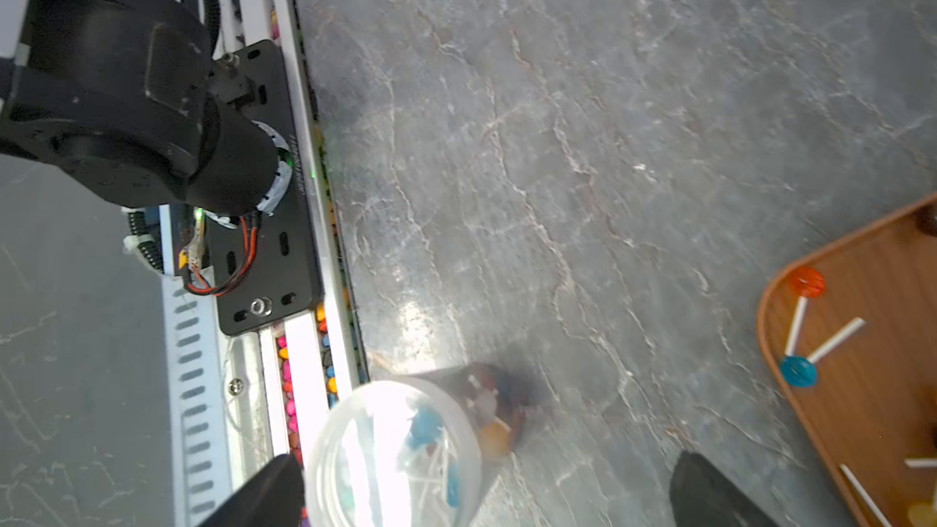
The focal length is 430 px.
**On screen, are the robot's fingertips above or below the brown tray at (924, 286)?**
below

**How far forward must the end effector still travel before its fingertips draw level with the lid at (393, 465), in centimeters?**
2.6

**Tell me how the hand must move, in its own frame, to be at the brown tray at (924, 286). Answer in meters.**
right: 0.217, then down: 0.025, then forward: 0.118

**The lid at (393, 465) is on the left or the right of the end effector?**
left

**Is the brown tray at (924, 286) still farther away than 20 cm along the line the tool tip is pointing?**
no

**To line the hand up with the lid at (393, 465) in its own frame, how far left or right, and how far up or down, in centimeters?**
left: 2.8, then down: 2.9

